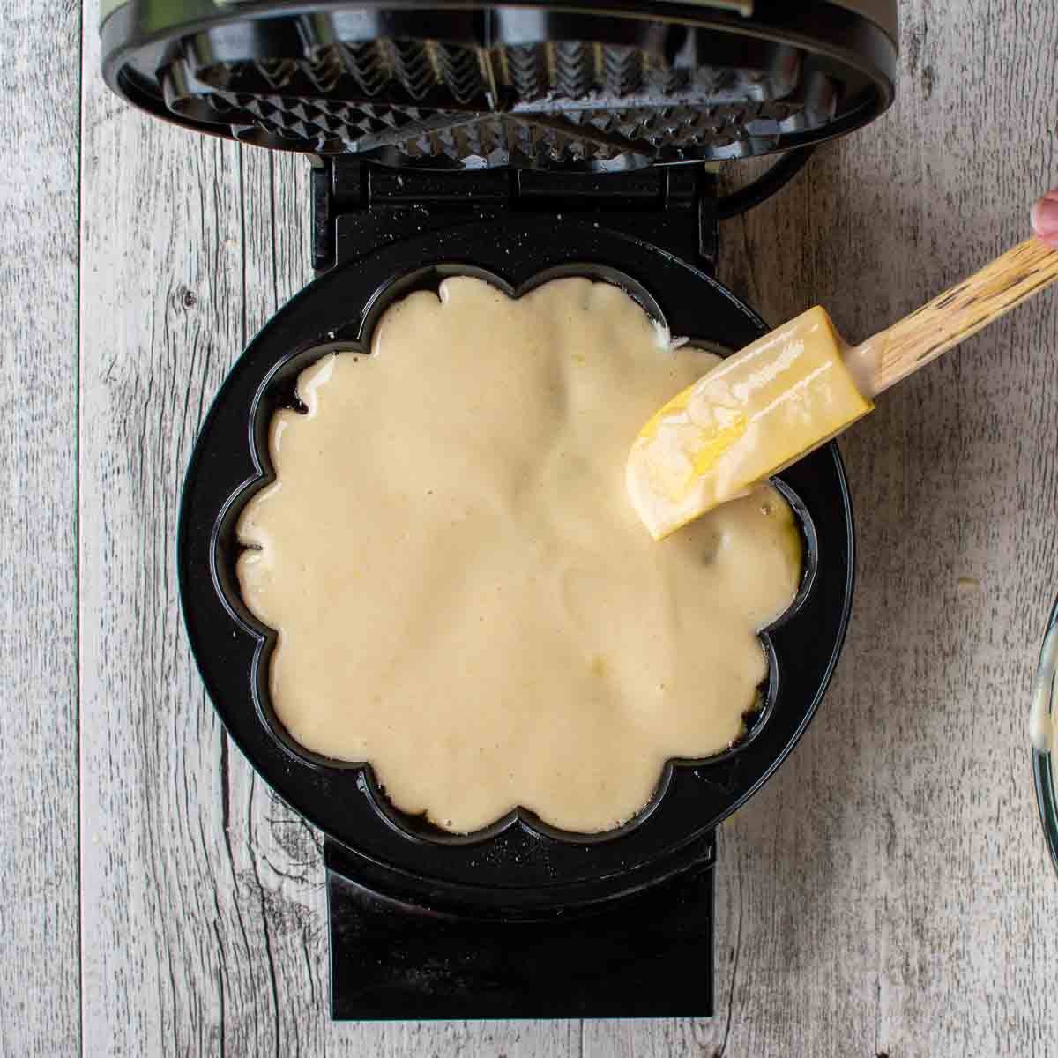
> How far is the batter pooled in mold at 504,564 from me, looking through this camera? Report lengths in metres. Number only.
0.574
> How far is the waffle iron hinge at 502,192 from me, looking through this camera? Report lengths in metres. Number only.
0.581
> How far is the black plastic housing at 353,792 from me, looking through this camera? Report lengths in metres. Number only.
0.569
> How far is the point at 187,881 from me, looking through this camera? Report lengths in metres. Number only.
0.636
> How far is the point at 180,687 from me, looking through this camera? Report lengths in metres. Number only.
0.636
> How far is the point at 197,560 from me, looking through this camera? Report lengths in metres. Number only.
0.570
